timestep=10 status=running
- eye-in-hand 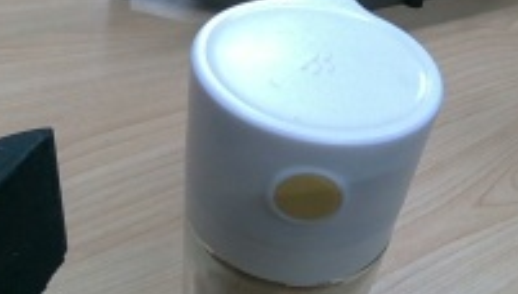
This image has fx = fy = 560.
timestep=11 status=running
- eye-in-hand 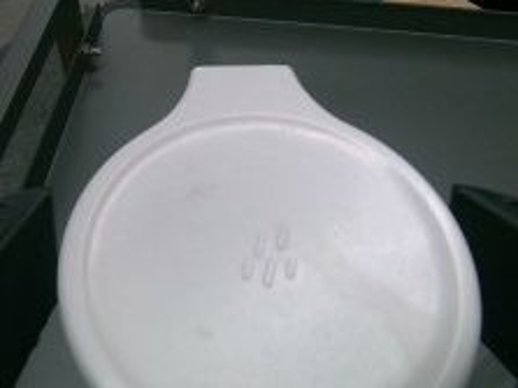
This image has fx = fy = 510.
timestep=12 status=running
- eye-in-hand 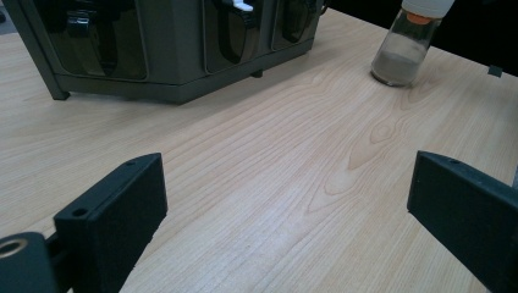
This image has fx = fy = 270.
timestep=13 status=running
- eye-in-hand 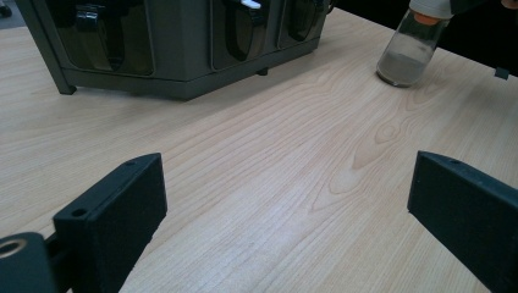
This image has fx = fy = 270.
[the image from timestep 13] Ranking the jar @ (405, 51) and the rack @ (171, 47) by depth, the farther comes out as the jar.
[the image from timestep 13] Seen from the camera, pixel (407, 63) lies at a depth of 35.6 cm.
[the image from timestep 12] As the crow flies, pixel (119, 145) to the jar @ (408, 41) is 36.3 cm.
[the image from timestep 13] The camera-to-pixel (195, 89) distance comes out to 29.2 cm.
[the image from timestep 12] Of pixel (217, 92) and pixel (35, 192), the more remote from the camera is pixel (217, 92).
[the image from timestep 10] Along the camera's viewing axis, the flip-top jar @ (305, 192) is 15.8 cm out.
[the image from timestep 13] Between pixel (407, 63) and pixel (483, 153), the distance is 14.3 cm.
